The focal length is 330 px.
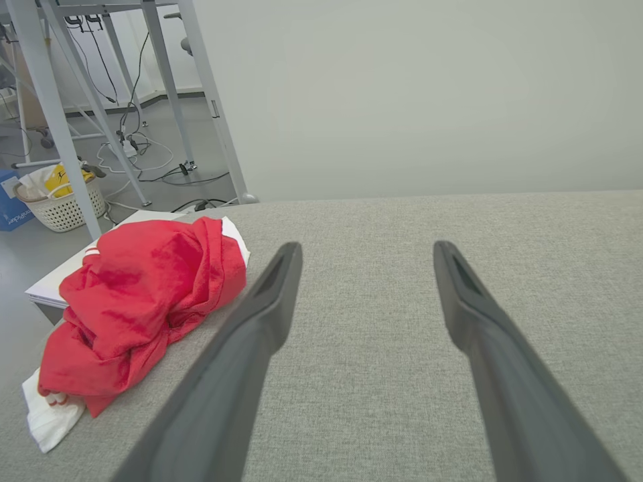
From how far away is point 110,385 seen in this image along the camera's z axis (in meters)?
0.243

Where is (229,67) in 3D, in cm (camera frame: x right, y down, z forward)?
(-17.1, -32.6, 61.2)

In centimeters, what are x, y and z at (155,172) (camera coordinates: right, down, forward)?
(-82.0, -34.3, 167.6)

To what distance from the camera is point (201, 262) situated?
273 mm

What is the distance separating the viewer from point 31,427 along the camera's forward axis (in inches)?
9.79

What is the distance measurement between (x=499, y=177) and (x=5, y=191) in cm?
171.7

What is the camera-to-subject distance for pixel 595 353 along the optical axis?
8.66 inches

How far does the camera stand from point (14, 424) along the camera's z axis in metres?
0.267

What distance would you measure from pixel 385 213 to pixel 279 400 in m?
0.257

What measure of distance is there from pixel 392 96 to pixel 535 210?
0.334 metres

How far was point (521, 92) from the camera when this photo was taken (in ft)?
1.737

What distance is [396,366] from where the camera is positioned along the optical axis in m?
0.242

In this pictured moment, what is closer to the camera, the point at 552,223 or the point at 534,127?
the point at 552,223

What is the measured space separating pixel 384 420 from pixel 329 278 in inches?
5.61

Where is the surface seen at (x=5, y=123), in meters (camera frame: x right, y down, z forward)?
(-2.213, -0.823, 2.359)

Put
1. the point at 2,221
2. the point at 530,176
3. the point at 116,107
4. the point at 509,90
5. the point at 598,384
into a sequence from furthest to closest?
the point at 116,107, the point at 2,221, the point at 530,176, the point at 509,90, the point at 598,384

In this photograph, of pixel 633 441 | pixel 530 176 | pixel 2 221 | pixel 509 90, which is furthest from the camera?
pixel 2 221

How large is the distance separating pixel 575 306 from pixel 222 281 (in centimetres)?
29.2

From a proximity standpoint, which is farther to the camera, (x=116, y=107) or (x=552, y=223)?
(x=116, y=107)

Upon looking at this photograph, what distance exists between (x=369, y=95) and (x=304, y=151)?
0.584 ft

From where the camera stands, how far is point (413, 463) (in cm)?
19.5

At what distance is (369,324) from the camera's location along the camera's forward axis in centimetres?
27.6

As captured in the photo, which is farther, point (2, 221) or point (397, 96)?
point (2, 221)
